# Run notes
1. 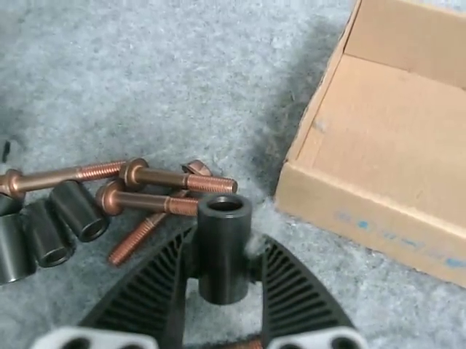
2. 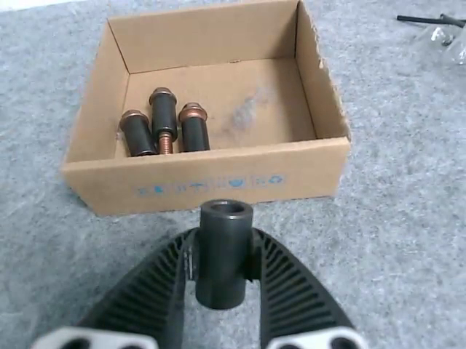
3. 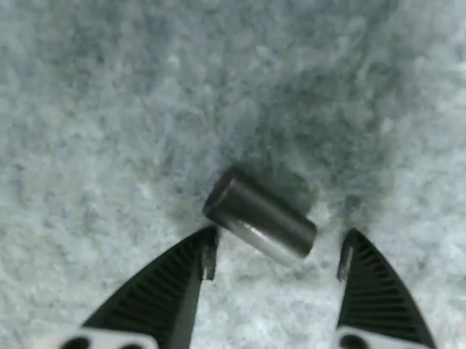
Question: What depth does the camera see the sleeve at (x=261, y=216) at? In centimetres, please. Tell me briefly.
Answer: The camera sees the sleeve at (x=261, y=216) at a depth of 10.2 centimetres.

